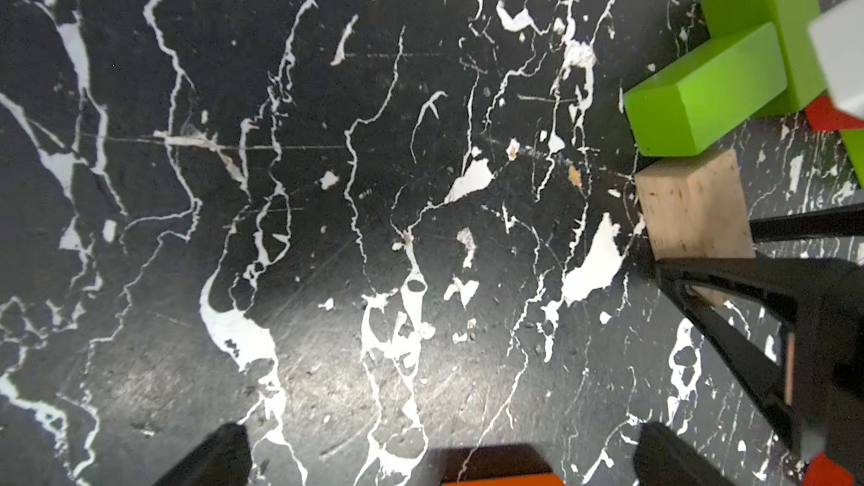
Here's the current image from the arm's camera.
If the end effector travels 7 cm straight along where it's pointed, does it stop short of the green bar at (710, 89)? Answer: yep
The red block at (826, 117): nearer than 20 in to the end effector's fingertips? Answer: yep
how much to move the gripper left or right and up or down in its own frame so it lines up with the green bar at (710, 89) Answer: 106 mm right, 59 mm up
